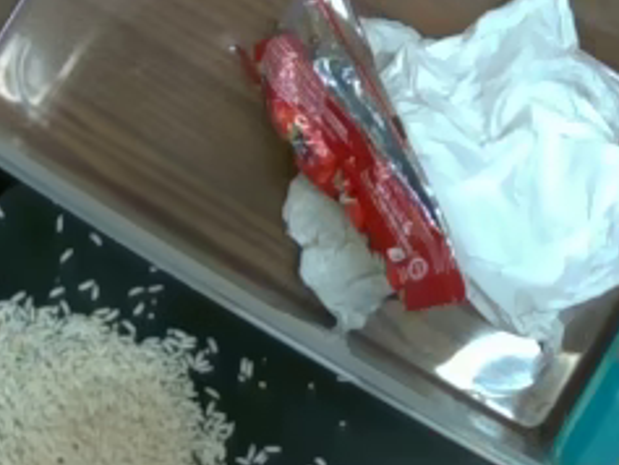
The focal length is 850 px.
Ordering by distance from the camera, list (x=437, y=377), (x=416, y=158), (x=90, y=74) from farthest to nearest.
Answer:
(x=90, y=74) > (x=437, y=377) > (x=416, y=158)

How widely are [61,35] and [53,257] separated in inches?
3.83

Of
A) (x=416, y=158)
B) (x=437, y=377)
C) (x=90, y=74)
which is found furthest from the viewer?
(x=90, y=74)

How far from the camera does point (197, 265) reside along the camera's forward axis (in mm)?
289

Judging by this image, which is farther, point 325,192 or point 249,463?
point 249,463

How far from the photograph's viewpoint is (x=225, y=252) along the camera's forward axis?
1.220ft

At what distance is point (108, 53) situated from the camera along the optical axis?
1.263 ft

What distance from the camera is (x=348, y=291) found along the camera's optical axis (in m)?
0.347

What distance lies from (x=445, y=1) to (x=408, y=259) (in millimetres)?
135

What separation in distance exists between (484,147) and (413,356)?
0.093 m

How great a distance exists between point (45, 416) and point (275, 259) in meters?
0.116

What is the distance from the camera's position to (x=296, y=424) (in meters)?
0.359

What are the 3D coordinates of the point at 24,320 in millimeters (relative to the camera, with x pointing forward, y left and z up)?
(368, 119, -37)

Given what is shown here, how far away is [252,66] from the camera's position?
0.344m

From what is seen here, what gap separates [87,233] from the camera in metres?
0.372

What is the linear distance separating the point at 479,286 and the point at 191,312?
122 millimetres

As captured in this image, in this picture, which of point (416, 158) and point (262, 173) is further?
point (262, 173)

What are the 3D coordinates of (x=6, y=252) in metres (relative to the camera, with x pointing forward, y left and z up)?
(0.372, 0.127, -0.009)

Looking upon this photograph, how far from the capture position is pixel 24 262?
1.217ft

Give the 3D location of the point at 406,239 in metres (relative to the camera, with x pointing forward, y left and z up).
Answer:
(0.316, -0.037, -0.003)

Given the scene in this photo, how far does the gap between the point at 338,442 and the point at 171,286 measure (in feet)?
0.320

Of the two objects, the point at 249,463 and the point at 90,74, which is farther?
the point at 90,74

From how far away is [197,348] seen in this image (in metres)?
0.364
